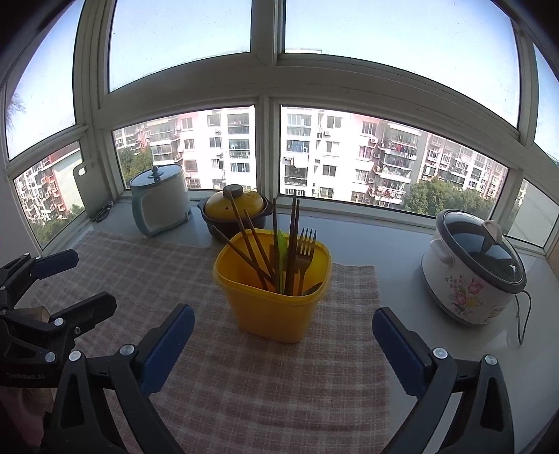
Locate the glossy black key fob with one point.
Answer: The camera can't see the glossy black key fob from here.
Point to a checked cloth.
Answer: [245, 377]
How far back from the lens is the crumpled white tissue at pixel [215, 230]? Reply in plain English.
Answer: The camera can't see the crumpled white tissue from here.
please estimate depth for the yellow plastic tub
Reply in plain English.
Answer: It's roughly 24.0 cm from the lens.
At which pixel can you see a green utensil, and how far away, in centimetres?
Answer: [281, 251], 30.3 cm
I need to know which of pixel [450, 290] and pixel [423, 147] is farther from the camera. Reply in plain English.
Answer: I think pixel [423, 147].
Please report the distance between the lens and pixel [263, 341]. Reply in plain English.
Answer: 32.2 cm.
